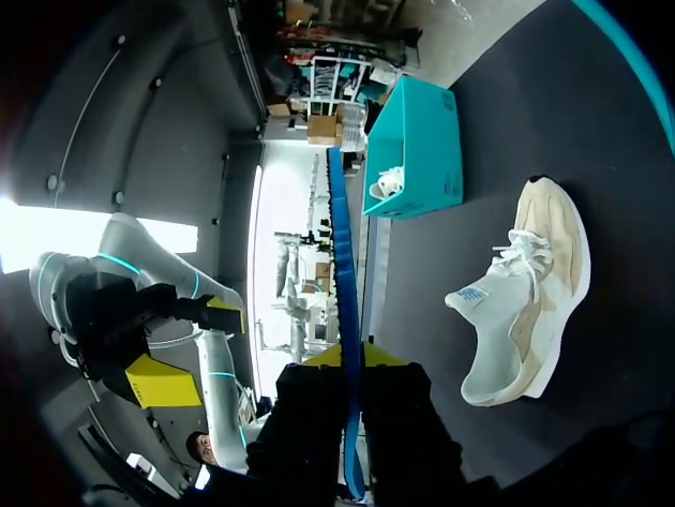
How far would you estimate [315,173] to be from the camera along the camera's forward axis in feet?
13.174

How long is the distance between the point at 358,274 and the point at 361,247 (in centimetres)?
18.7

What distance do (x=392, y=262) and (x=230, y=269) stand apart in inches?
190.57

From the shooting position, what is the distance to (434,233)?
0.529m

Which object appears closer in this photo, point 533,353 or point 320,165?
point 533,353

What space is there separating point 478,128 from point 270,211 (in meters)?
4.873

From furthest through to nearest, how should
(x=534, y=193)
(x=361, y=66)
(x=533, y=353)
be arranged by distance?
1. (x=361, y=66)
2. (x=534, y=193)
3. (x=533, y=353)

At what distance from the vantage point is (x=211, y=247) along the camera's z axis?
4.402 m

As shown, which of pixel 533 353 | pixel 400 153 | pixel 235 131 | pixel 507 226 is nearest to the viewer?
pixel 533 353

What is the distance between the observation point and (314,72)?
8.286ft

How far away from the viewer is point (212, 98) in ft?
9.728

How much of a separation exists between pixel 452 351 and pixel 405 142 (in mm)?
438

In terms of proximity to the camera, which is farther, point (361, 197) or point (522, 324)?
point (361, 197)

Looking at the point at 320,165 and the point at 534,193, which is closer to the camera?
the point at 534,193

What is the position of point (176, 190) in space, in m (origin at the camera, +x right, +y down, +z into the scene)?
(-2.620, -1.026, 2.850)

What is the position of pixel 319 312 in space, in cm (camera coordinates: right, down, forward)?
(-39.5, 128.1, 478.7)

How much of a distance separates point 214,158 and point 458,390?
16.791 ft

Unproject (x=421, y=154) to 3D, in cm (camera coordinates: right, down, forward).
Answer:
(16.0, -19.4, 38.7)

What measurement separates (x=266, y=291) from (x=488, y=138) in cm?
512.3

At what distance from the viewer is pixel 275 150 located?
471.4 cm

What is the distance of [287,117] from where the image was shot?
451.3cm

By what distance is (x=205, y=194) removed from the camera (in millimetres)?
3856

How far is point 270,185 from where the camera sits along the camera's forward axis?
4.777 metres
